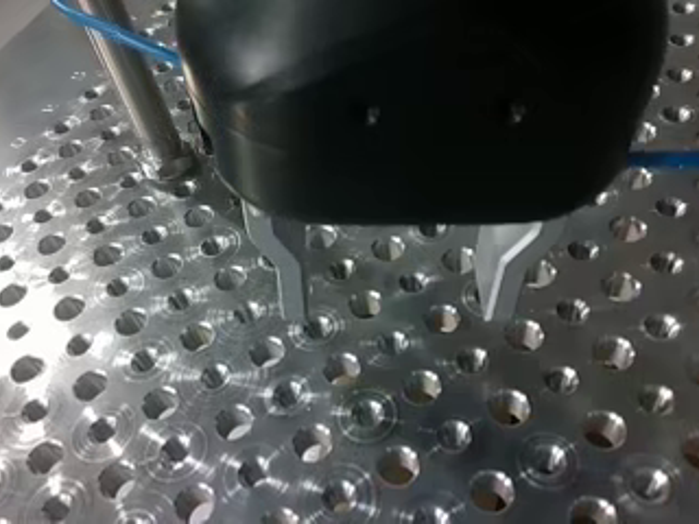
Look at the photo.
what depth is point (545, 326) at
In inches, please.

About 6.4 inches.

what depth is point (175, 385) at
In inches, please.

About 6.5 inches.

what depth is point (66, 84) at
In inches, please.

About 10.2 inches.

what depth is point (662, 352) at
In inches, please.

About 6.0 inches.

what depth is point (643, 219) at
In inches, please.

About 7.1 inches.

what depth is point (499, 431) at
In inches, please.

About 5.7 inches.

